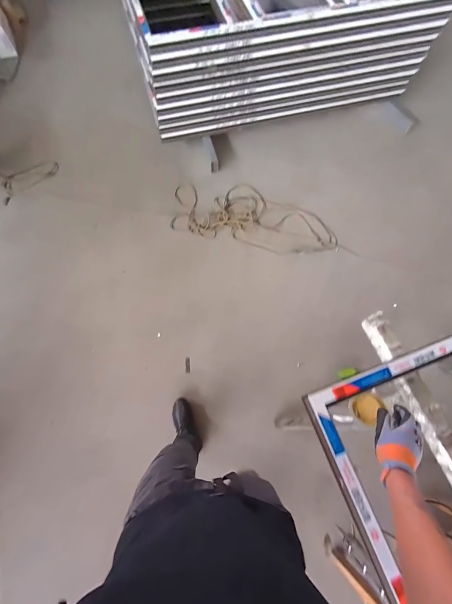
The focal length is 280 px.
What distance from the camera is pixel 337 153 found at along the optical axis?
7.407 feet

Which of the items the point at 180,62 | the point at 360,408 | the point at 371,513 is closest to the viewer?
the point at 371,513

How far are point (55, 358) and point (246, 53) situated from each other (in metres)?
2.139

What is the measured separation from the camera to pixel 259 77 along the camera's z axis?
1.787 meters

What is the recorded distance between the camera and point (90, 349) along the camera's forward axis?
5.452 feet

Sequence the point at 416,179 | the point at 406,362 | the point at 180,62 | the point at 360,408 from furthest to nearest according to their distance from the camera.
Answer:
the point at 416,179
the point at 180,62
the point at 360,408
the point at 406,362

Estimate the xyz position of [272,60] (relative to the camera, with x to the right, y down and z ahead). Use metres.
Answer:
(0.289, -1.501, 1.718)

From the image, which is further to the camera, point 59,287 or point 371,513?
point 59,287

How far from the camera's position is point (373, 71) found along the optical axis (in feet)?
6.579

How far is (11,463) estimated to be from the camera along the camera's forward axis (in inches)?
56.13

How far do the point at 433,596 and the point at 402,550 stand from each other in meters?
0.066

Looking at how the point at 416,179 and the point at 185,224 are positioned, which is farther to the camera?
the point at 416,179

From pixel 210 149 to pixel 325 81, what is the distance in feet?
3.156

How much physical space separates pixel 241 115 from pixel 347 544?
243.1 centimetres

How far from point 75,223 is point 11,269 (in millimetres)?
501

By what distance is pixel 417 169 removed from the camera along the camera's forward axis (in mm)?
2124

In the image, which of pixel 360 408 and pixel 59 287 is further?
pixel 59 287

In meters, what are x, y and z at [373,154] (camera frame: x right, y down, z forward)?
(1.189, -1.192, 2.227)

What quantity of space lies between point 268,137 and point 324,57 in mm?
566

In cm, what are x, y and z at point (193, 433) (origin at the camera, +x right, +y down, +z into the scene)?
(-15.8, 63.8, 133.9)

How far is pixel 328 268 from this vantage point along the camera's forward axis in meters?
1.797

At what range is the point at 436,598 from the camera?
35.5cm

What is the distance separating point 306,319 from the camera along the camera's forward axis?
5.334ft
